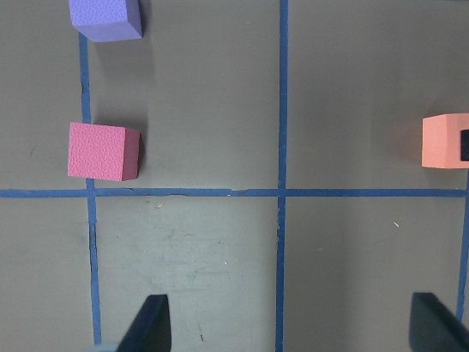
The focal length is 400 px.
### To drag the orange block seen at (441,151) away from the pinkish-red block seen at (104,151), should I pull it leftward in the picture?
No

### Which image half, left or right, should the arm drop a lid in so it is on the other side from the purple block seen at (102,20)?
Right

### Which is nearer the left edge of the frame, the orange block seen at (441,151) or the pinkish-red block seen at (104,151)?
The pinkish-red block

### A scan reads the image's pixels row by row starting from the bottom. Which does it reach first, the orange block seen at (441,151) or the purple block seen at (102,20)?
The orange block

